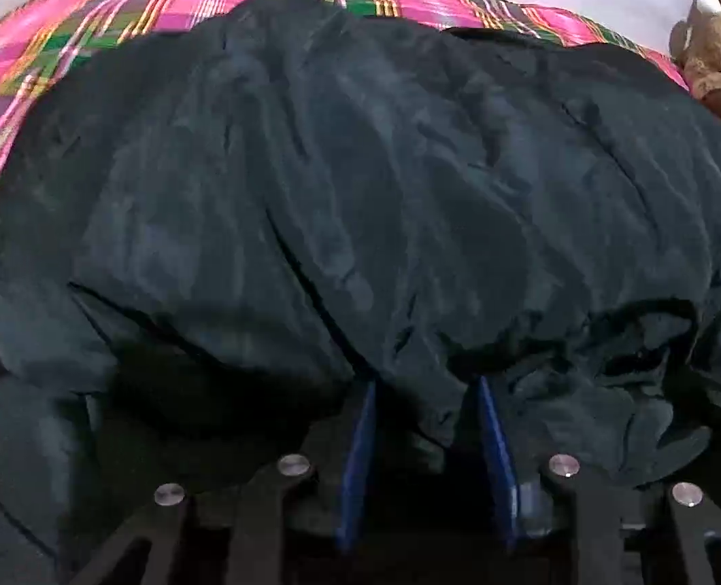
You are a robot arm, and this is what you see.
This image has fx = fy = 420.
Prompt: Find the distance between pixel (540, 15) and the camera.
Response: Approximately 53.2 centimeters.

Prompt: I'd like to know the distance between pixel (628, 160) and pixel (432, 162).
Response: Approximately 7.8 centimeters.

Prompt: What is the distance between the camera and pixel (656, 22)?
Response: 56.9 centimeters or so.

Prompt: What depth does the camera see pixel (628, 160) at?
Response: It's about 12.6 centimeters away.

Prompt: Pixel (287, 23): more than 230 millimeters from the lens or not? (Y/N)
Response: N.

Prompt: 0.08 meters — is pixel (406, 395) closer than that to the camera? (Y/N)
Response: N.

